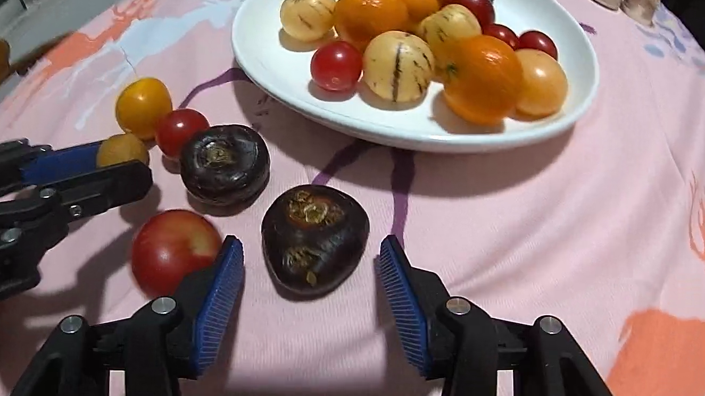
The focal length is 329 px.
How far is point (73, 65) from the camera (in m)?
0.274
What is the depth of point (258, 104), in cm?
19.9
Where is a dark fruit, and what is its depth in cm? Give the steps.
Pixel: (315, 240)
Endpoints: (267, 211), (356, 267)
Apparent size = sqrt((356 - 267)^2 + (267 - 211)^2) = 105 px
Real size: about 4.1 cm
Distance = focal length * real size / apparent size = 329 * 4.1 / 105 = 12.8 cm
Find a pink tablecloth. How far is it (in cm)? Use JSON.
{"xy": [497, 224], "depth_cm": 13.1}
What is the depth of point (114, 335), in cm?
6.6
